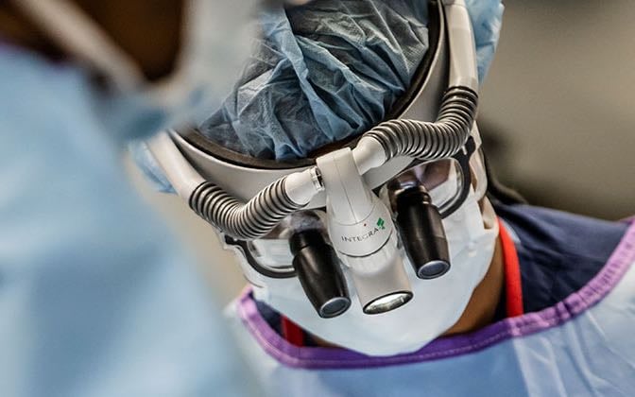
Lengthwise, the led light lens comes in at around 2.8 centimetres.
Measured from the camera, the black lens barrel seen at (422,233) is 66.4 centimetres away.
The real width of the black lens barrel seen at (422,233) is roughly 2.3 centimetres.
